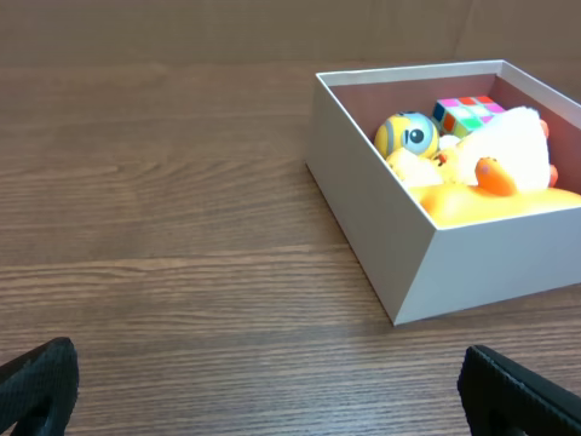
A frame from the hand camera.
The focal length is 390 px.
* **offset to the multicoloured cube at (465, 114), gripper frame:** right by 7 in, then up by 0 in, then forward by 12 in
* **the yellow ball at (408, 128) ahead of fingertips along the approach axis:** 11 in
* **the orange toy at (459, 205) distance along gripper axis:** 7 in
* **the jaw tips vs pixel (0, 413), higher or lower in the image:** higher
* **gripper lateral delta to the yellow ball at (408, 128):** right by 5 in
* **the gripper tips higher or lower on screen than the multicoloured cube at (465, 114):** lower
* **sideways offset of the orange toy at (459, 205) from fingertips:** right by 5 in
